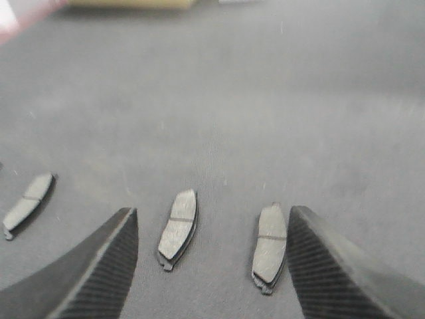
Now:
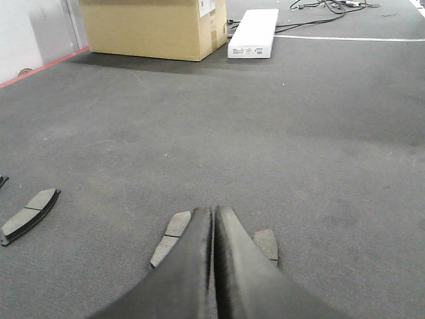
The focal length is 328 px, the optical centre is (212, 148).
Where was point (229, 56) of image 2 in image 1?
[220, 1]
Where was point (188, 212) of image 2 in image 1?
[192, 191]
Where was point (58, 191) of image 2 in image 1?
[55, 177]
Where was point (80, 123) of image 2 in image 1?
[67, 94]
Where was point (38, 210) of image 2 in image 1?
[37, 199]
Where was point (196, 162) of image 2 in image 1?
[195, 132]
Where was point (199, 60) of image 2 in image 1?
[188, 8]
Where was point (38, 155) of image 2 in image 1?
[29, 135]
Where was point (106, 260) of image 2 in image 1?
hidden
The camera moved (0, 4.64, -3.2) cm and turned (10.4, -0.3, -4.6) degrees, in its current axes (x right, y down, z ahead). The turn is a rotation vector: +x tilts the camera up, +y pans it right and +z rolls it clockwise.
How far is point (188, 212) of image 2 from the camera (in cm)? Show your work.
Match in image 1: (192, 191)
Lens distortion: small
Without the rotation = (192, 191) rotated by (-10.4, 0.3, 4.6) degrees = (187, 252)
Disparity in y = 252 − 212 = 40 px
Pixels from centre = 252 − 148 = 104 px
Depth = (focal length × move down − pixels from centre × move ahead) / disparity = (328 × 4.64 − 104 × (-3.2)) / 40 = (1521.92 − (-332.8)) / 40 = 1854.72 / 40 = 46.4 cm
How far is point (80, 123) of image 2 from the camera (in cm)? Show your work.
Match in image 1: (67, 94)
Lens distortion: small
Without the rotation = (67, 94) rotated by (-10.4, 0.3, 4.6) degrees = (74, 143)
Disparity in y = 143 − 123 = 20 px
Pixels from centre = 143 − 148 = -5 px
Depth = (focal length × move down − pixels from centre × move ahead) / disparity = (328 × 4.64 − (-5) × (-3.2)) / 20 = (1521.92 − 16) / 20 = 1505.92 / 20 = 75.3 cm
